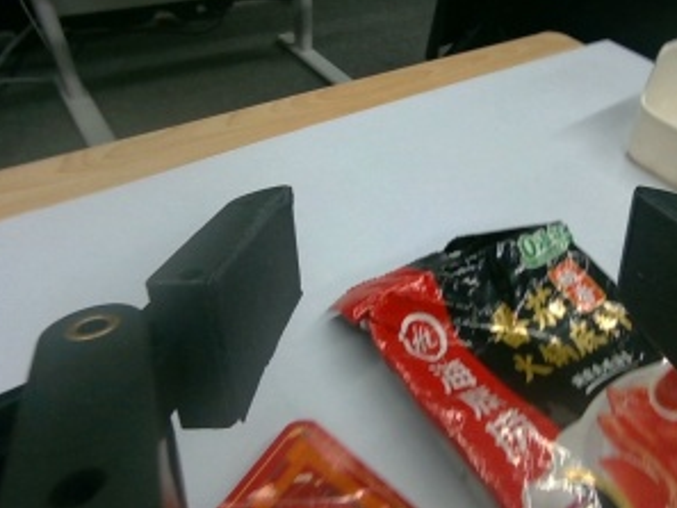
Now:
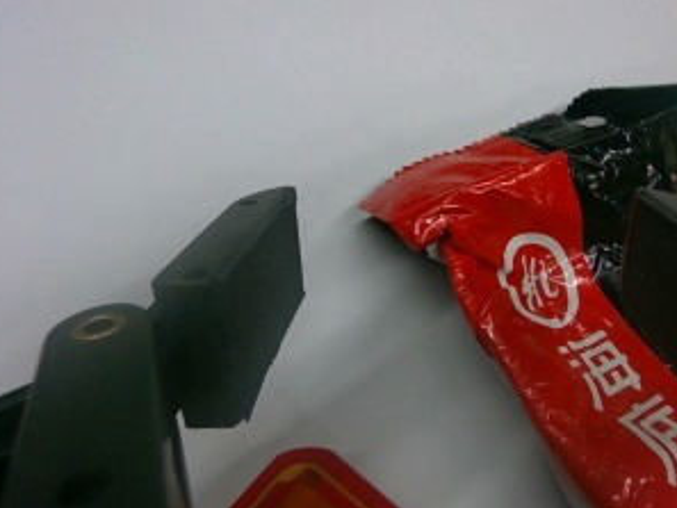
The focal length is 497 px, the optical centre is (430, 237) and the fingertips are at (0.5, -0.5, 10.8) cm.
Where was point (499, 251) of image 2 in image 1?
[399, 322]
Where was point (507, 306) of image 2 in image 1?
[403, 350]
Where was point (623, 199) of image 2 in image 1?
[471, 292]
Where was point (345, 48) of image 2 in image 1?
[317, 226]
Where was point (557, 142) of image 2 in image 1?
[433, 266]
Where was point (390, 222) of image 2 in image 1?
[342, 313]
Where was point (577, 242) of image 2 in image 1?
[445, 316]
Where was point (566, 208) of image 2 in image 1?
[438, 299]
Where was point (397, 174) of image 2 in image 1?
[348, 291]
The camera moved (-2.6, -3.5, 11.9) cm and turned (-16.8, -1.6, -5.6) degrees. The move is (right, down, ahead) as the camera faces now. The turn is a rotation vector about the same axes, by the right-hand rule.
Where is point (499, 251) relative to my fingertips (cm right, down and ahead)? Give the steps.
Match in image 1: (399, 322)
Lens distortion: small
Corrected for the turn = (399, 322) rotated by (16.8, 1.6, 5.6) degrees = (412, 173)
Disparity in x = 412 - 499 = -87 px
Pixels from centre = 412 - 430 = -18 px
Depth = (focal length * move right - pixels from centre * move ahead) / disparity = (497 * (-2.6) - (-18) * 11.9) / (-87) = (-1292.2 - (-214.2)) / (-87) = -1078 / (-87) = 12.4 cm
Right of the camera = (x - centre x) * depth / focal length = (499 - 430) * 12.4 / 497 = 1.7 cm
Down from the camera = (y - centre y) * depth / focal length = (251 - 237) * 12.4 / 497 = 0.3 cm
From the fingertips = (right, down, depth) - fingertips = (1.7, 0.3, 12.4) - (0.5, -0.5, 10.8) = (1.2, 0.8, 1.6) cm
Between the fingers? maybe
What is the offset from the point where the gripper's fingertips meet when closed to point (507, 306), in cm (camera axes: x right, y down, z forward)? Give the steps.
Match in image 1: (403, 350)
Lens distortion: small
Corrected for the turn = (403, 350) rotated by (16.8, 1.6, 5.6) degrees = (414, 200)
Disparity in y = 200 - 306 = -106 px
Pixels from centre = 200 - 237 = -37 px
Depth = (focal length * move down - pixels from centre * move ahead) / disparity = (497 * (-3.5) - (-37) * 11.9) / (-106) = (-1739.5 - (-440.3)) / (-106) = -1299.2 / (-106) = 12.3 cm
Right of the camera = (x - centre x) * depth / focal length = (507 - 430) * 12.3 / 497 = 1.9 cm
Down from the camera = (y - centre y) * depth / focal length = (306 - 237) * 12.3 / 497 = 1.7 cm
From the fingertips = (right, down, depth) - fingertips = (1.9, 1.7, 12.3) - (0.5, -0.5, 10.8) = (1.4, 2.2, 1.5) cm
Between the fingers? no
